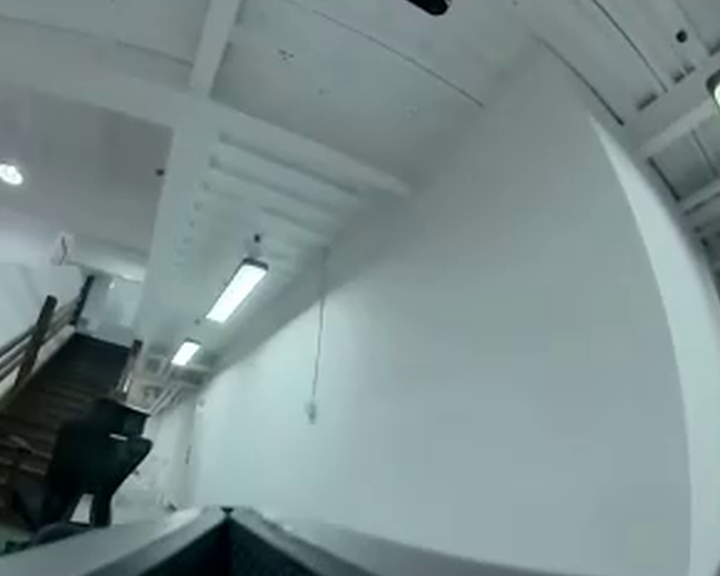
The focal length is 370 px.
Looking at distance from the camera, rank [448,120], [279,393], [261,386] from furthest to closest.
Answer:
[261,386]
[279,393]
[448,120]

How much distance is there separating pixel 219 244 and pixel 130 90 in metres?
1.55

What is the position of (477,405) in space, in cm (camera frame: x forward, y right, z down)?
(135.4, 43.6, 41.1)

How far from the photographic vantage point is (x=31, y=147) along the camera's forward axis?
14.881 feet

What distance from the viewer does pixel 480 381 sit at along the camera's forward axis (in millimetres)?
1386

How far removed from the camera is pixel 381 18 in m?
1.46

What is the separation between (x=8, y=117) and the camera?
154.68 inches

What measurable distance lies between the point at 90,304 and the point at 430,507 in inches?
282.90

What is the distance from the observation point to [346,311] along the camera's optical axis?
7.733 ft

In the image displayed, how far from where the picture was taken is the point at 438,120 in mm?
1904

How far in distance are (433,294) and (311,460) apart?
3.988 feet

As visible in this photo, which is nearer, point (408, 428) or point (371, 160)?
point (408, 428)

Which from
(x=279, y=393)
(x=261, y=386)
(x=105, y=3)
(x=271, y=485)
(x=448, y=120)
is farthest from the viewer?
(x=261, y=386)

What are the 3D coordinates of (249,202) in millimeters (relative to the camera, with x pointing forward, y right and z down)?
(2426, -715, -590)

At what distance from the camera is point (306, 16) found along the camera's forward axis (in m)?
1.43

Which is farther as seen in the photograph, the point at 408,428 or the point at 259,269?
the point at 259,269

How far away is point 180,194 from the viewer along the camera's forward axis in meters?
2.03

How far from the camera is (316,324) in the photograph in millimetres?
2656

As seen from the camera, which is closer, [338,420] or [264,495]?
[338,420]

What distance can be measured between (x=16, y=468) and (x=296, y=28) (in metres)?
2.52

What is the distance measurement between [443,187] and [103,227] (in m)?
6.95

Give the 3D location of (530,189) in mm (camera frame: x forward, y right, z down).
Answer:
(1462, 655, -371)

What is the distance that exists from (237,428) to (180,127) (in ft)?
9.38
